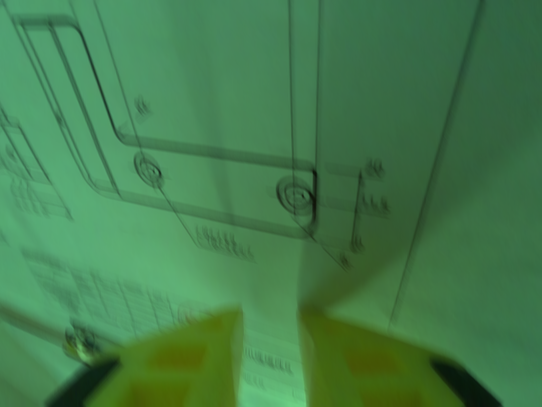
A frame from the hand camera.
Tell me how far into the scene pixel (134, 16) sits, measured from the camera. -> About 56 millimeters.
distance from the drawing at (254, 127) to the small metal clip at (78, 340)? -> About 171 millimeters.
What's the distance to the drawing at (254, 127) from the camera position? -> About 59 millimeters.
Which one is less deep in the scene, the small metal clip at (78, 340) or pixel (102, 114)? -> Pixel (102, 114).
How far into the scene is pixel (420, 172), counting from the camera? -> About 52 millimeters.
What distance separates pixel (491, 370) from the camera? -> About 73 millimeters.
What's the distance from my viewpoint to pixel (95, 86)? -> About 68 millimeters.
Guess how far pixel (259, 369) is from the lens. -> About 119 millimeters.
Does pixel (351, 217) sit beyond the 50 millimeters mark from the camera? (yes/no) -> Yes.
